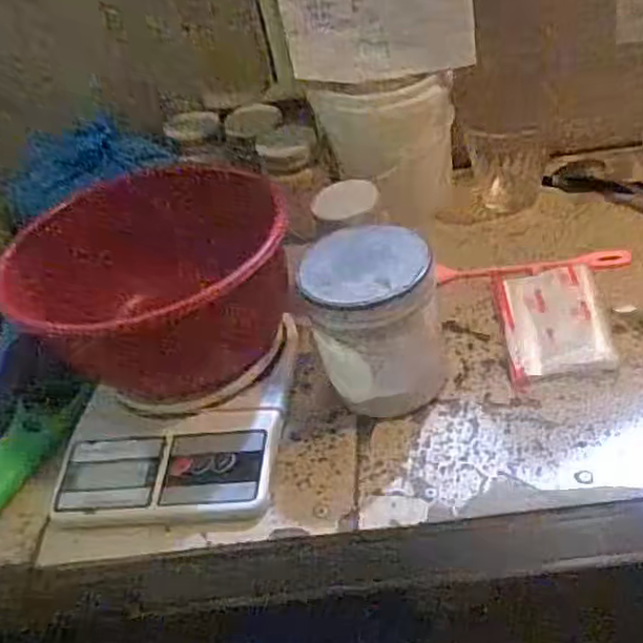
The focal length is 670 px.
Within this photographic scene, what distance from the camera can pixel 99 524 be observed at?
1.526ft

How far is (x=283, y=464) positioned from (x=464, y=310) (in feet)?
0.647

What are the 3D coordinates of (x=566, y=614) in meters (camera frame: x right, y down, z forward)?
(0.274, 0.329, 0.679)

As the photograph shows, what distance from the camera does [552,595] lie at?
68.7 cm

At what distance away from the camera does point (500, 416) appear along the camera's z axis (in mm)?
462

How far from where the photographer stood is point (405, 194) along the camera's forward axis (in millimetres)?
629

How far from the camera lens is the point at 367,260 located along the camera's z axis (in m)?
0.452

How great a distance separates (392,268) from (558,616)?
485 millimetres

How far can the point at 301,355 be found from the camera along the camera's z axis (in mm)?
561

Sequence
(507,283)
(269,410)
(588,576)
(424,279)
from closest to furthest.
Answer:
(424,279) → (269,410) → (507,283) → (588,576)

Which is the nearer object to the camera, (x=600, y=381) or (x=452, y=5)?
(x=600, y=381)

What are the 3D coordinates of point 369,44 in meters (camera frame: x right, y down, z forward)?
(0.045, -0.214, 0.591)

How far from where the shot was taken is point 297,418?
0.514 meters

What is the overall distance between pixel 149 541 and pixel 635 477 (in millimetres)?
319

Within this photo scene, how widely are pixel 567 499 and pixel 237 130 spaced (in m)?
0.470

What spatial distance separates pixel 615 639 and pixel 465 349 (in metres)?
0.421

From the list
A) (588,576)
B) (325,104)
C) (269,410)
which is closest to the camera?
(269,410)

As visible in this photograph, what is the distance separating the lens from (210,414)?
0.501 meters

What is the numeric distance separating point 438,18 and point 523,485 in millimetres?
380

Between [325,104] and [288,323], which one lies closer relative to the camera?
[288,323]

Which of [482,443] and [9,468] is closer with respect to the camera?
[482,443]

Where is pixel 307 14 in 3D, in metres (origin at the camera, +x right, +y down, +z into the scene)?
(-0.003, -0.228, 0.584)

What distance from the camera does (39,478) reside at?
0.519m
